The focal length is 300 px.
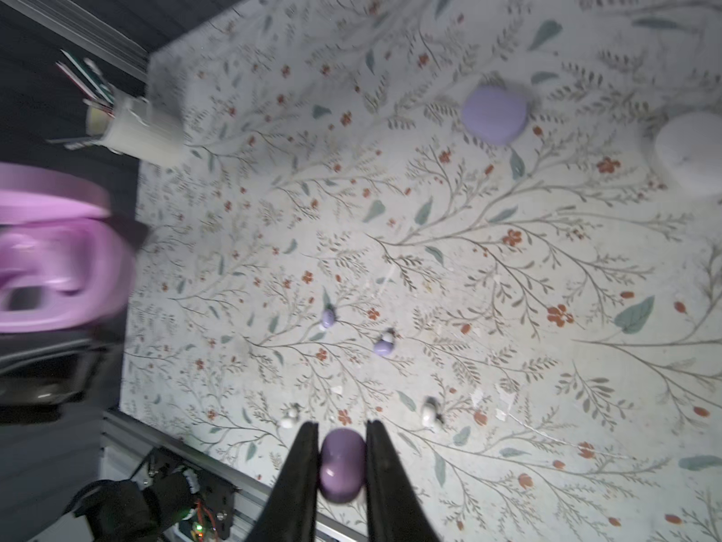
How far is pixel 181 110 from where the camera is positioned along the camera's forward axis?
0.56m

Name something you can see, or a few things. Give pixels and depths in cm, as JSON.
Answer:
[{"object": "purplish earbud", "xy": [342, 464], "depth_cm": 7.9}]

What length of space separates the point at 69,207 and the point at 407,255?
290mm

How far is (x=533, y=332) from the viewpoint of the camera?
0.943 feet

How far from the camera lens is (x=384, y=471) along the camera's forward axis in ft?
0.24

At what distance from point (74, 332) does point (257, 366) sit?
35.4 cm

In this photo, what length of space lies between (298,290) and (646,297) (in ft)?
1.15

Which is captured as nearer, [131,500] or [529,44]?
[529,44]

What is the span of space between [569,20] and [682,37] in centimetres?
8.4

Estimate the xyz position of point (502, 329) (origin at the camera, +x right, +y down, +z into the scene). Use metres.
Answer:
(0.134, 0.051, 0.299)

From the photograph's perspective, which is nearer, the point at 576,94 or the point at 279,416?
the point at 576,94

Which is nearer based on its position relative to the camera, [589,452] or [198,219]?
[589,452]

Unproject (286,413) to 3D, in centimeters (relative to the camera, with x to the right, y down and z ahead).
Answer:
(-10.0, 17.5, 40.1)

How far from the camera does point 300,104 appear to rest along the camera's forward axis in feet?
1.40

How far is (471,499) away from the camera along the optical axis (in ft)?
0.99

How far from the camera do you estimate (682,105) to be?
252 millimetres

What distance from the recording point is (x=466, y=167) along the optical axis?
322 millimetres

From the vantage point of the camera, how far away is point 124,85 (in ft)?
2.04
